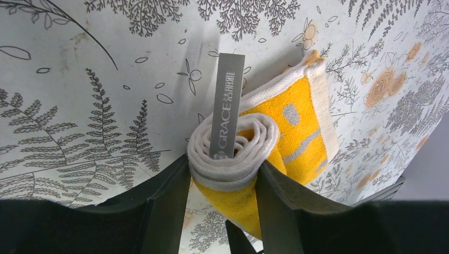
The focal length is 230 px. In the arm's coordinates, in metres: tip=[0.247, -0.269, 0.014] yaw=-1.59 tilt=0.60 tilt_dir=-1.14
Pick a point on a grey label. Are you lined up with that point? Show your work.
Grey label: at (231, 62)
Spot straight below the gripper: (221, 158)
Offset right in the picture ~ 0.009 m
Offset up in the picture ~ 0.061 m
Picture right, in the arm's axes = (cos(yaw), sin(yaw)) = (cos(-1.59), sin(-1.59)) = (-0.019, -1.000)
Picture up, in the arm's axes = (-sin(yaw), cos(yaw)) = (1.000, -0.019)
Move = offset right * picture right + offset up * picture up = 0.009 * (-0.019, -1.000) + 0.061 * (1.000, -0.019) = (0.061, -0.010) m
Goal = tip + move = (0.247, -0.269) + (0.061, -0.010) = (0.308, -0.279) m
Length of the move = sqrt(0.061**2 + (-0.010)**2) = 0.062 m
Lined up (within 0.02 m)? 0.062 >= 0.02, so no
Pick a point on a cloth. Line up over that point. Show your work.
Cloth: at (287, 136)
Spot straight below the gripper: (221, 158)
Offset right in the picture ~ 0.050 m
Offset up in the picture ~ 0.004 m
Picture right, in the arm's axes = (cos(yaw), sin(yaw)) = (cos(-1.59), sin(-1.59)) = (-0.019, -1.000)
Picture up, in the arm's axes = (-sin(yaw), cos(yaw)) = (1.000, -0.019)
Move = offset right * picture right + offset up * picture up = 0.050 * (-0.019, -1.000) + 0.004 * (1.000, -0.019) = (0.003, -0.050) m
Goal = tip + move = (0.247, -0.269) + (0.003, -0.050) = (0.250, -0.319) m
Length of the move = sqrt(0.003**2 + (-0.050)**2) = 0.050 m
Lined up to begin with (within 0.02 m)? 0.050 >= 0.02, so no
